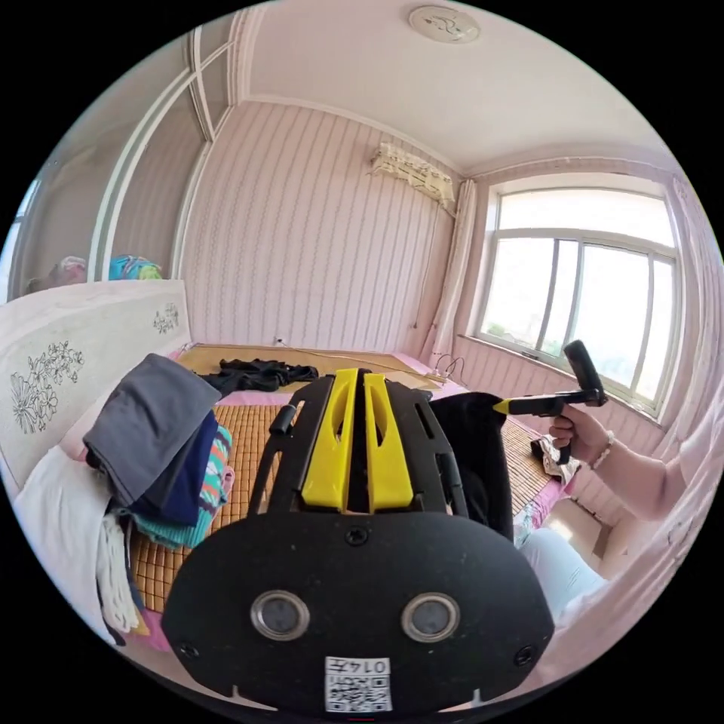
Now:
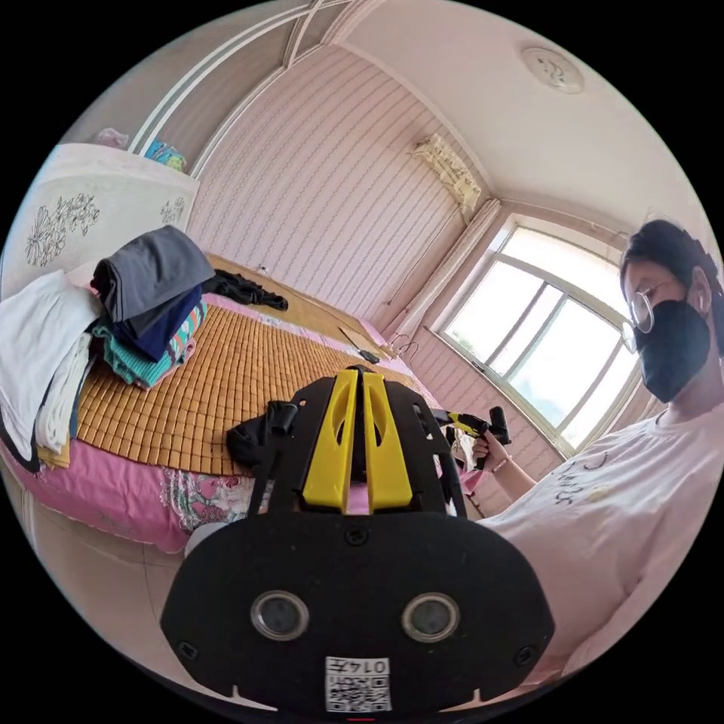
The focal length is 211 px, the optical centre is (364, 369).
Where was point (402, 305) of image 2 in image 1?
[428, 322]
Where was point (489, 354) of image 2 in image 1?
[536, 338]
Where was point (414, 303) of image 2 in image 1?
[439, 316]
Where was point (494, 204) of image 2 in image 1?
[469, 185]
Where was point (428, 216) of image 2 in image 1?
[416, 225]
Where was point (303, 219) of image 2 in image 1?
[299, 278]
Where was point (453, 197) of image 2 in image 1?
[429, 197]
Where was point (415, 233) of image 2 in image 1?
[412, 246]
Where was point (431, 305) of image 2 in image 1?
[457, 310]
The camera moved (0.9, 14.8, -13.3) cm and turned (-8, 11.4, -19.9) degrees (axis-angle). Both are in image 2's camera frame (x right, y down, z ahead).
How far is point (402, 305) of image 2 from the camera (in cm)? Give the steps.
Same point in image 1: (428, 322)
Lens distortion: small
Corrected for the turn = (428, 322) rotated by (8, -11.4, 19.9) degrees = (403, 311)
Disparity in y = 311 - 305 = 6 px, too small to triangulate
Depth ~ 278.1 cm
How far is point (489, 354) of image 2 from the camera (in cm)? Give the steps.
Same point in image 1: (536, 338)
Lens distortion: too large to triangulate
Depth ~ 233.0 cm
